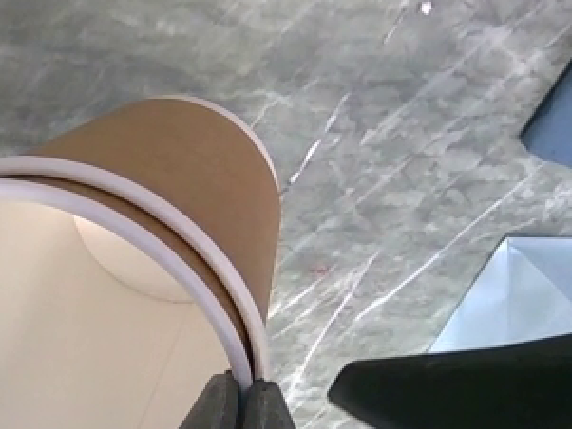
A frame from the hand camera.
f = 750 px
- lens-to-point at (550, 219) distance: 43.5 centimeters.
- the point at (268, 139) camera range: 29.8 centimeters.
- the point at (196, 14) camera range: 25.1 centimeters.
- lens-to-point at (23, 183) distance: 13.7 centimeters.
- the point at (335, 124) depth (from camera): 31.0 centimeters.
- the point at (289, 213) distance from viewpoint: 32.9 centimeters.
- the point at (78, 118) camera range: 25.3 centimeters.
